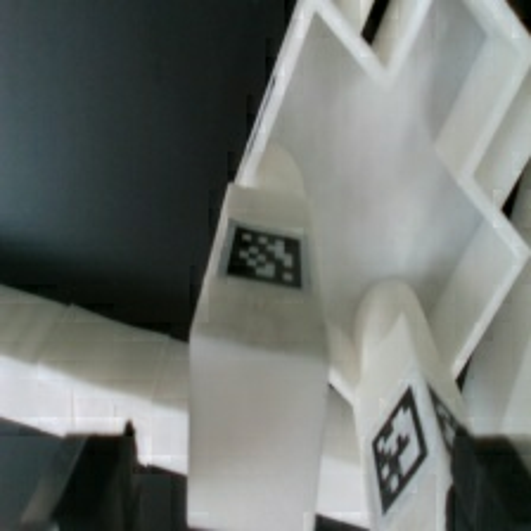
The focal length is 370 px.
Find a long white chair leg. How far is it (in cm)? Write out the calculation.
Location: (257, 356)
Opposite edges: (190, 353), (325, 355)
Apparent size = √((325 − 190)² + (355 − 353)²) = 135 px
Actual size ≈ 2.7 cm
Depth = focal length × actual size / apparent size = 370 × 2.7 / 135 = 7.4 cm
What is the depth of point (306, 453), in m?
0.081
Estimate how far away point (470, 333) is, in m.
0.141
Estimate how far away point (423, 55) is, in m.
0.152
